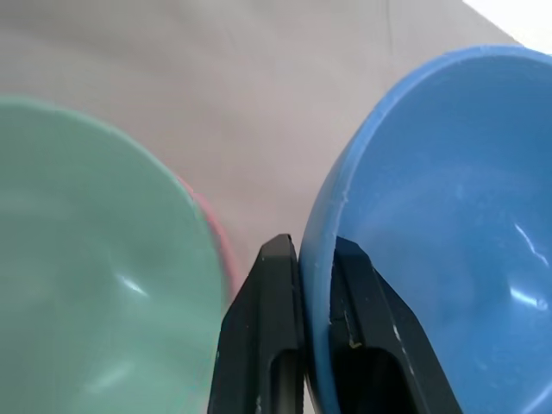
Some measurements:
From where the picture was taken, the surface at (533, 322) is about 0.13 metres away.
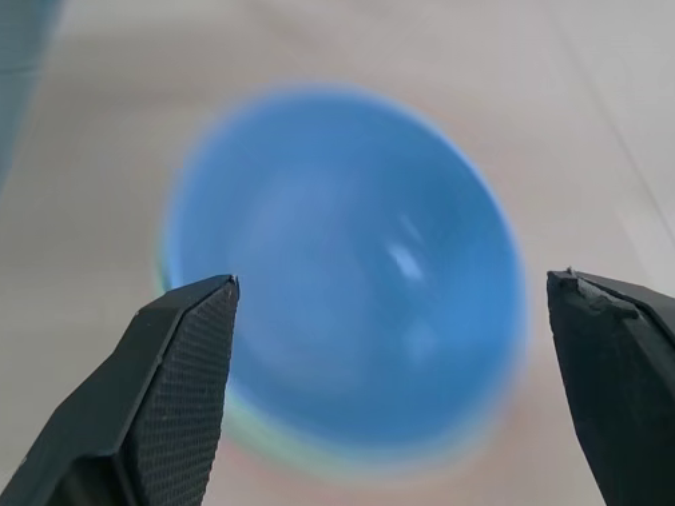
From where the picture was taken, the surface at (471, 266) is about 0.23 metres away.
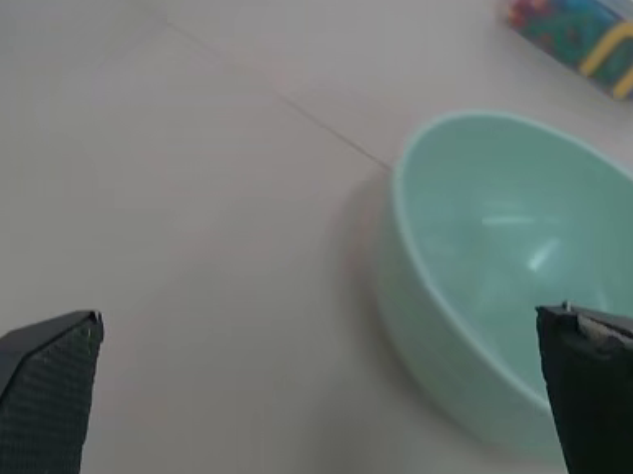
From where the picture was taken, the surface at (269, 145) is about 0.28 metres away.
